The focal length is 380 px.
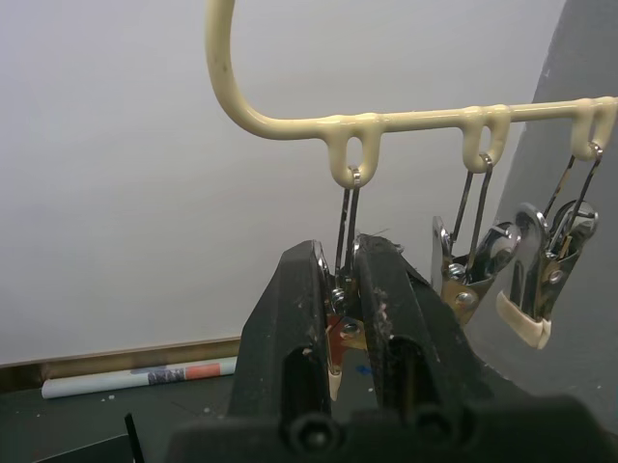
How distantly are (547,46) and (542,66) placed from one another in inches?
1.50

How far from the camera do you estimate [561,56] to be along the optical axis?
79.0 cm

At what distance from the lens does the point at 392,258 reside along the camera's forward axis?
0.279 ft

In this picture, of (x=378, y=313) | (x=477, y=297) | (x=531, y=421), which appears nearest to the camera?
(x=531, y=421)

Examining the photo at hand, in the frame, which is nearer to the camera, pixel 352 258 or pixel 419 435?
pixel 419 435

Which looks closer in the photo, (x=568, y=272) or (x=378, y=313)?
(x=378, y=313)

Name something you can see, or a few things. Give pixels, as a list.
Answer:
- outermost clip (336, 340)

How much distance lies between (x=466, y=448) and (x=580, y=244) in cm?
10.9

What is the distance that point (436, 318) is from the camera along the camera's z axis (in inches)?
2.71

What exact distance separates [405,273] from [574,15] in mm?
953

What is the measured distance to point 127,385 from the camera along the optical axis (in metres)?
0.980

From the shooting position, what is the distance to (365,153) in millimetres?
106

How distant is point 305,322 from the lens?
68 mm

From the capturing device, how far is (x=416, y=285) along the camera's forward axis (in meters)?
0.077

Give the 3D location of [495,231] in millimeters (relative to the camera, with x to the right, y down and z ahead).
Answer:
(66, 1, 137)

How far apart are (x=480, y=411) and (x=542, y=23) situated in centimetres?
98.0

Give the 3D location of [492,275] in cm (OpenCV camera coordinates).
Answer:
(6.7, 1.7, 14.0)

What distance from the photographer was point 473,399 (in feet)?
0.178
